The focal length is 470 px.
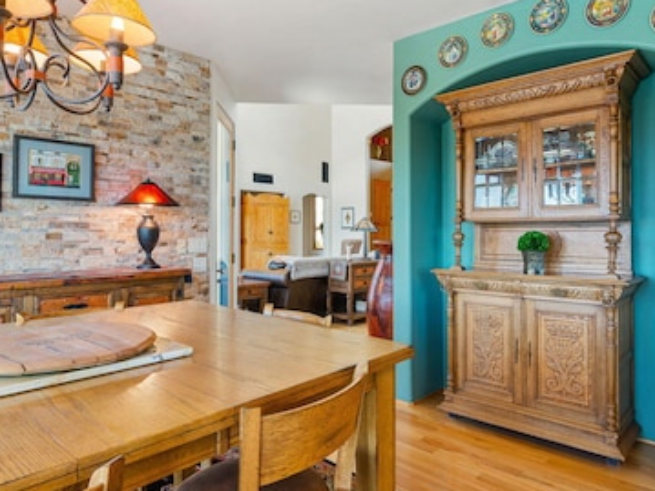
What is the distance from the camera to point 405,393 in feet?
11.4

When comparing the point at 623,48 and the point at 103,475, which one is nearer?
the point at 103,475

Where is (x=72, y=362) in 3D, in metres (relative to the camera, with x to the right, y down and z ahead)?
(-0.63, 0.29, 1.21)

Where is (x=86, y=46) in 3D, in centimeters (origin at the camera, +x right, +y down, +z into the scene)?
(-102, -85, 201)

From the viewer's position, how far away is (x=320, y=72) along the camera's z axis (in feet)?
14.4

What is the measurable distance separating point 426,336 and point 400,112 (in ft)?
5.55

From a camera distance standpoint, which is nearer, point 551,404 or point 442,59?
point 551,404

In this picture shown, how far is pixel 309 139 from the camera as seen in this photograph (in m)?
10.8

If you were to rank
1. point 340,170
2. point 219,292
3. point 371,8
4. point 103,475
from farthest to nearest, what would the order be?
1. point 340,170
2. point 219,292
3. point 371,8
4. point 103,475

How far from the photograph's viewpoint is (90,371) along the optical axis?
123 centimetres

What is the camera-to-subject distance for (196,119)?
408 centimetres

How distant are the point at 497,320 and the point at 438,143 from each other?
153 cm

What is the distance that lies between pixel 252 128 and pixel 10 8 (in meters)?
8.58

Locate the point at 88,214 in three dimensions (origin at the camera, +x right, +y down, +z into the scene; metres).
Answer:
(-1.75, -0.24, 3.55)

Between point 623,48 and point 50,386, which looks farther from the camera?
point 623,48

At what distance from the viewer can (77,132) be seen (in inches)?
136

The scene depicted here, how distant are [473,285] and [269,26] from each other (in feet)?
7.60

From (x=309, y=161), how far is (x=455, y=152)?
7.64 meters

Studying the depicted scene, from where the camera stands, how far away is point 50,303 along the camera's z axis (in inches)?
112

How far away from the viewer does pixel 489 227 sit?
11.0 ft

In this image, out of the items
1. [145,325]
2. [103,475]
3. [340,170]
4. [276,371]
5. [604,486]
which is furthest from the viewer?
[340,170]

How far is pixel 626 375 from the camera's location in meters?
2.73

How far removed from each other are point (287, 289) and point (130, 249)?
2.80 m
